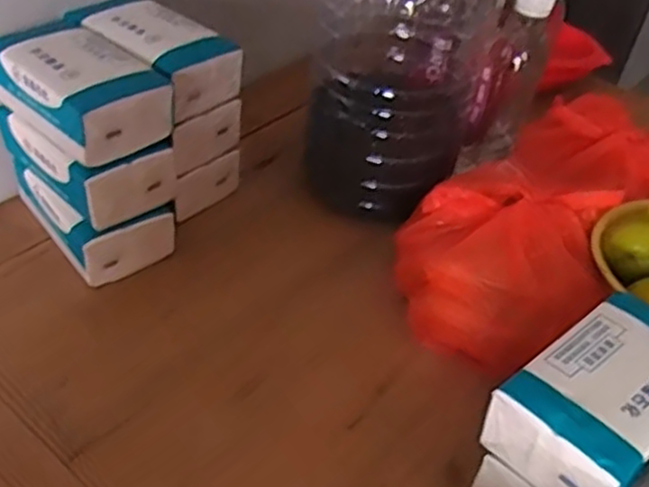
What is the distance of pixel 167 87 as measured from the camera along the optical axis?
1.932 feet

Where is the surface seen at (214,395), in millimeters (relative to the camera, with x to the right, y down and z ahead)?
(-90, 123, 558)

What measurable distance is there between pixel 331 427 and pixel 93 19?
1.433ft

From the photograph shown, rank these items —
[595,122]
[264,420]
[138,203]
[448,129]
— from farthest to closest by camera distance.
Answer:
[595,122] > [448,129] > [138,203] > [264,420]

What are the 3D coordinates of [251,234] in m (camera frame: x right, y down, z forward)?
(-0.072, -0.008, 0.683)

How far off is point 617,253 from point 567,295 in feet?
0.219

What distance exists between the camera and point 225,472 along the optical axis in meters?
0.510

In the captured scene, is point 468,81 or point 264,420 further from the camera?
point 468,81

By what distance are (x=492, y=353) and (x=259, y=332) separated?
0.642 feet

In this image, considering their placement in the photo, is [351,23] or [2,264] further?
[351,23]

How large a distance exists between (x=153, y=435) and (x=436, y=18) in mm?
519

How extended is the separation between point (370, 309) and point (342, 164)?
6.64 inches

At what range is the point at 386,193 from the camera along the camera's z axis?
739 millimetres

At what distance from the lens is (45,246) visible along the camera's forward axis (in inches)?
26.53

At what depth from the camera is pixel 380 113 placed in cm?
69.4

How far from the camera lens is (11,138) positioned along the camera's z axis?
2.133 ft

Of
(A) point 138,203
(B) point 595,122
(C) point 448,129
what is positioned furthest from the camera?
(B) point 595,122

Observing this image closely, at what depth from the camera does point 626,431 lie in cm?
43.5

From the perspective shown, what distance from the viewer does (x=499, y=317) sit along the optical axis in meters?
0.578

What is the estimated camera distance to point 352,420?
55.9cm

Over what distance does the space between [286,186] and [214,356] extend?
251mm

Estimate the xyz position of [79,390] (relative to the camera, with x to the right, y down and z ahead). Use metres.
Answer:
(-0.197, 0.119, 0.549)

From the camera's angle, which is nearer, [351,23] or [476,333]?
[476,333]
